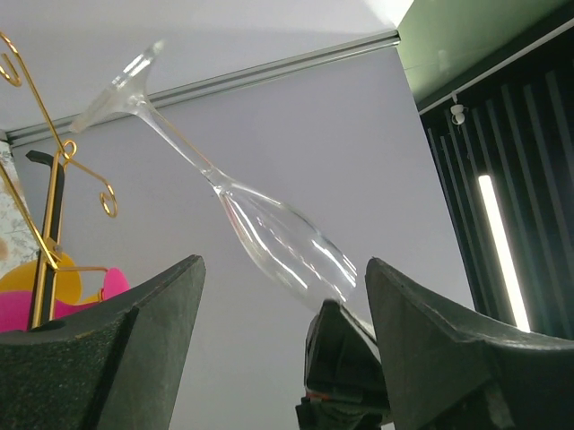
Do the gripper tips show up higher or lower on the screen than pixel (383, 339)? higher
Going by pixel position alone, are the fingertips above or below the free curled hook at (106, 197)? below
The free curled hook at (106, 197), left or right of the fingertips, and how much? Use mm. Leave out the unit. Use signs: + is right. -243
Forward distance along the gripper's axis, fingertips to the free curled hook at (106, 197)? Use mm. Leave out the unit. 243
